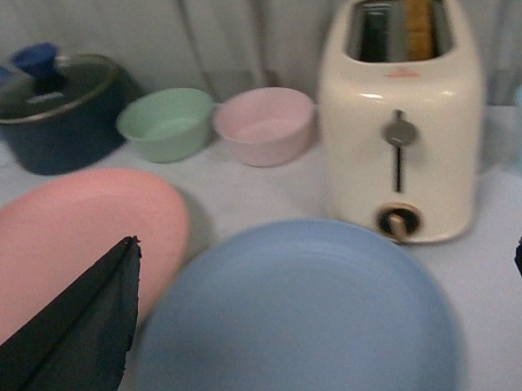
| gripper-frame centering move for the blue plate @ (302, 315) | right: 1.5 centimeters; down: 23.8 centimeters |
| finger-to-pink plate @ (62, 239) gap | 44.5 centimeters |
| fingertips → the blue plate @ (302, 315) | 29.3 centimeters |
